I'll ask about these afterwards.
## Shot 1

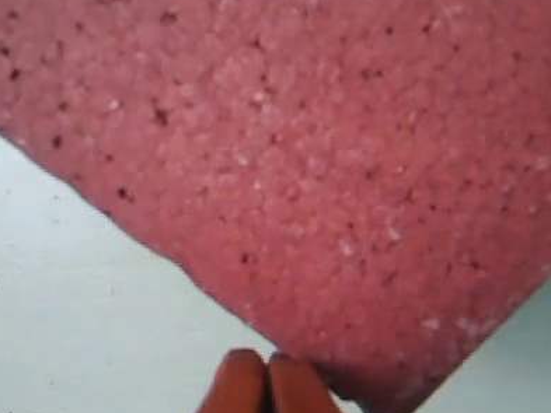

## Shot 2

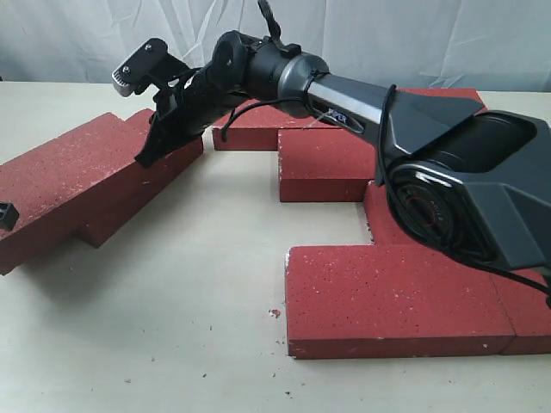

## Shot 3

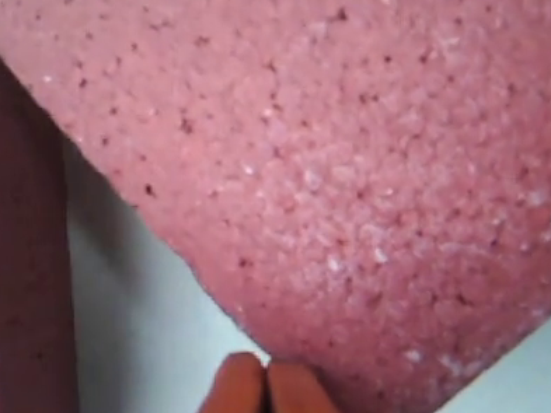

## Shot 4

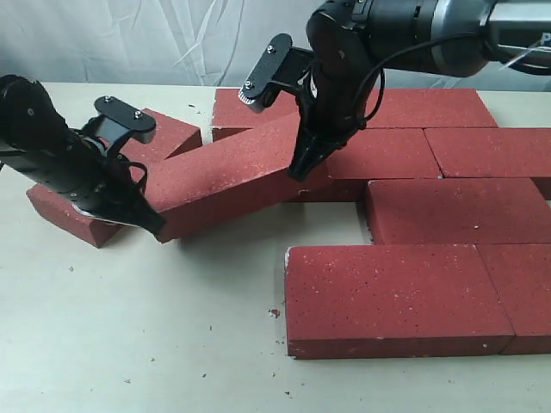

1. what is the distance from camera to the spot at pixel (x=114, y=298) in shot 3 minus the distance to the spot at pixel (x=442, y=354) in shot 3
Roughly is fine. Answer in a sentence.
With the spot at pixel (x=442, y=354) in shot 3 set to zero depth, the spot at pixel (x=114, y=298) in shot 3 sits at 9 cm.
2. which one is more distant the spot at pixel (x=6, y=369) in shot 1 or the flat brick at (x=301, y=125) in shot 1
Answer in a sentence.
From the camera's viewpoint, the farther of the spot at pixel (x=6, y=369) in shot 1 and the flat brick at (x=301, y=125) in shot 1 is the spot at pixel (x=6, y=369) in shot 1.
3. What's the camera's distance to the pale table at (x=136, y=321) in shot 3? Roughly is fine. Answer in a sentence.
The distance from the camera to the pale table at (x=136, y=321) in shot 3 comes out to 20 cm.
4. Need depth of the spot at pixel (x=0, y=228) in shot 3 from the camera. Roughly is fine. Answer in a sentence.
In camera coordinates, the spot at pixel (x=0, y=228) in shot 3 has a depth of 15 cm.
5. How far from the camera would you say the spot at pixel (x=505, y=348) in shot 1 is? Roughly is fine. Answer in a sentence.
The z-distance from the camera to the spot at pixel (x=505, y=348) in shot 1 is 22 cm.
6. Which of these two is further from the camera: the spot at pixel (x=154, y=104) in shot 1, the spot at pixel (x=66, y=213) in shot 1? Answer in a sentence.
Of the spot at pixel (x=154, y=104) in shot 1 and the spot at pixel (x=66, y=213) in shot 1, the camera is farther from the spot at pixel (x=66, y=213) in shot 1.
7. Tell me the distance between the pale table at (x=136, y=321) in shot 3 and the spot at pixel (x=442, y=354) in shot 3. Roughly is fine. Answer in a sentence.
A straight line from the pale table at (x=136, y=321) in shot 3 to the spot at pixel (x=442, y=354) in shot 3 would be 11 cm long.
